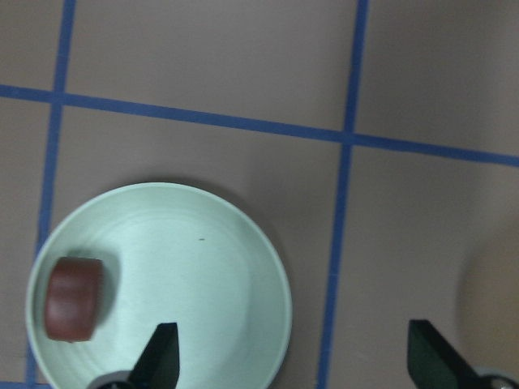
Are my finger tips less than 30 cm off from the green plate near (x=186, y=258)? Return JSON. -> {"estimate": true}
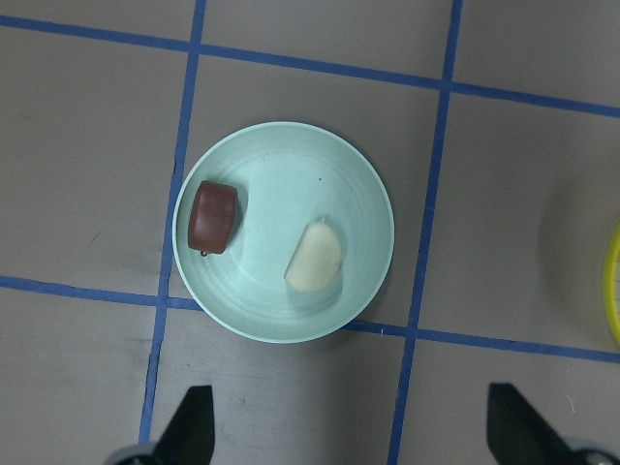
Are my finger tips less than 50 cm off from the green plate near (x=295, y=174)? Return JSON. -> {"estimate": true}
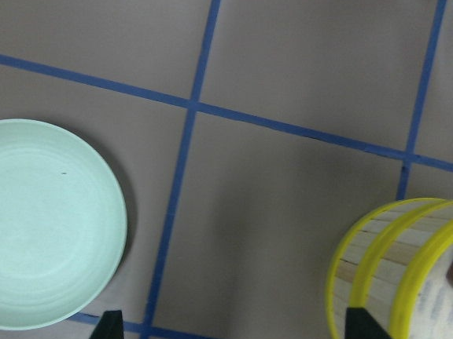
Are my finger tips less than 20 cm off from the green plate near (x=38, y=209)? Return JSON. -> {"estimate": false}
